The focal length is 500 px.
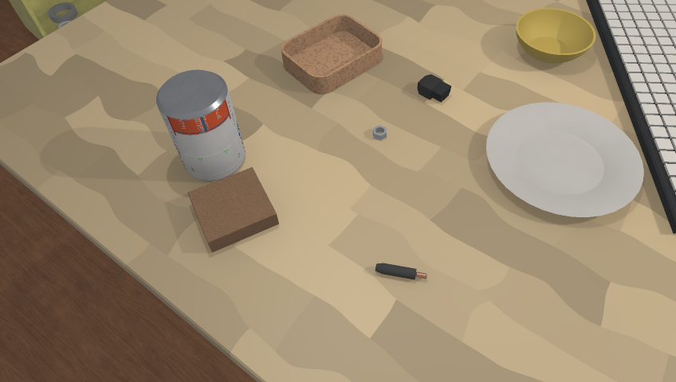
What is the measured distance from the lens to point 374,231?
0.539 m

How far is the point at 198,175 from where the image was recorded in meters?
0.577

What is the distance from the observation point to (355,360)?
0.458 m

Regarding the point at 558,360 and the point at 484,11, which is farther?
the point at 484,11

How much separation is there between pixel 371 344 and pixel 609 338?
0.720 ft

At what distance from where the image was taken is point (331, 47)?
0.722 m

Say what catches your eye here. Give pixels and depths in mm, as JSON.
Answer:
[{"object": "nut", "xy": [379, 130], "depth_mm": 622}, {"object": "plug", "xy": [433, 87], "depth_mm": 642}, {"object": "bowl", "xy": [554, 35], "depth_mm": 715}]

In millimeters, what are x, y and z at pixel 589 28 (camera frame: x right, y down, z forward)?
(342, -222, 681)

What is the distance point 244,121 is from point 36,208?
3.663 ft

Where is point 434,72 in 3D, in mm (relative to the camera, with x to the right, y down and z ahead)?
(132, -162, 686)

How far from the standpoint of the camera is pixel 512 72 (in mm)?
681

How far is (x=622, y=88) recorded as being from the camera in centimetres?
64.4

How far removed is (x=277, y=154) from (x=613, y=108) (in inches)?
16.85

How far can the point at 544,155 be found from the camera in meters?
0.588

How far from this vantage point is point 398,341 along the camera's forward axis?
0.467m

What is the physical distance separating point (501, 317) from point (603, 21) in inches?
19.34

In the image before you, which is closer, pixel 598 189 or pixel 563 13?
pixel 598 189

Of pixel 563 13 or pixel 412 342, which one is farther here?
pixel 563 13
